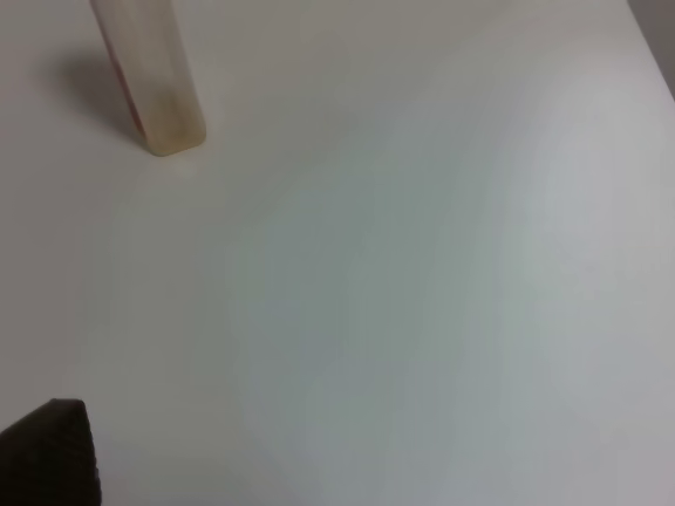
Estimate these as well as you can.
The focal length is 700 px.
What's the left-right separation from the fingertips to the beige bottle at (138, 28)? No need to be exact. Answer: 5 in to the left
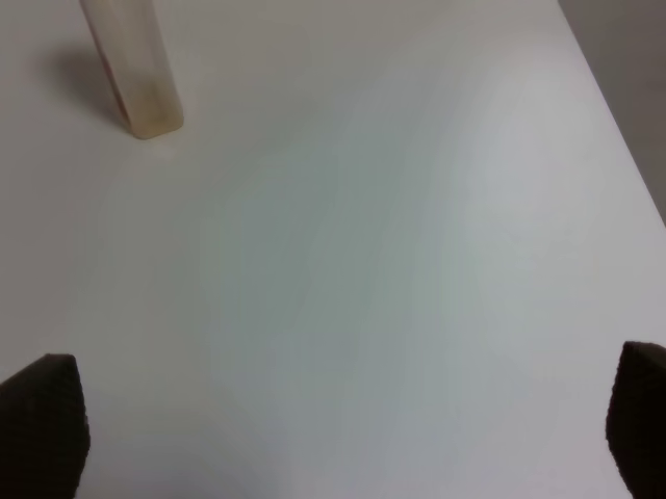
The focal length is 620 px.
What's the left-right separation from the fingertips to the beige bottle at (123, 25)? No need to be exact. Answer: 5 in to the left
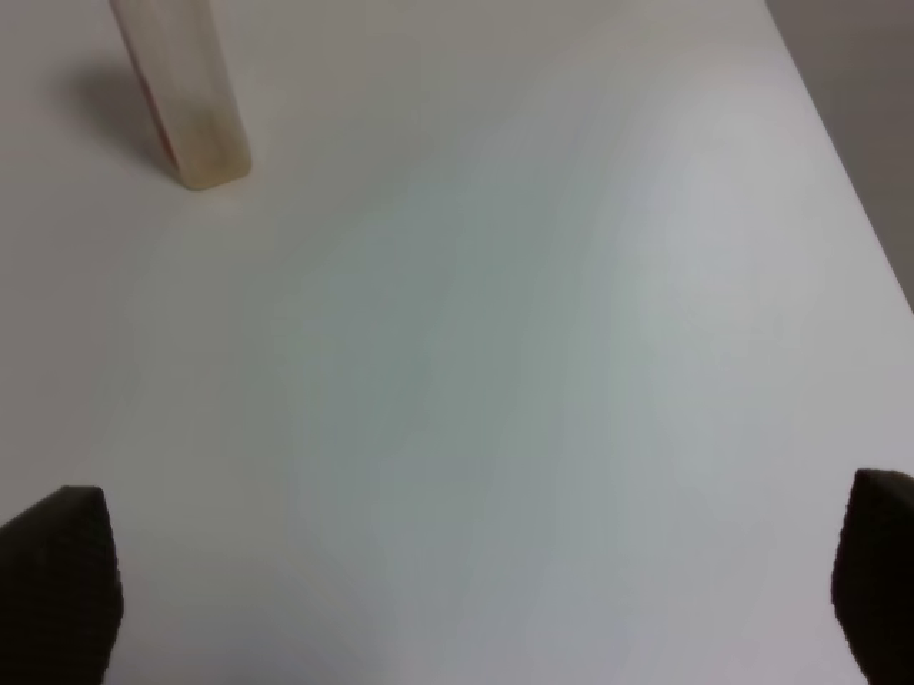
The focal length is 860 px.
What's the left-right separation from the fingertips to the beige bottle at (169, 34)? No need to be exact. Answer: 5 in to the left
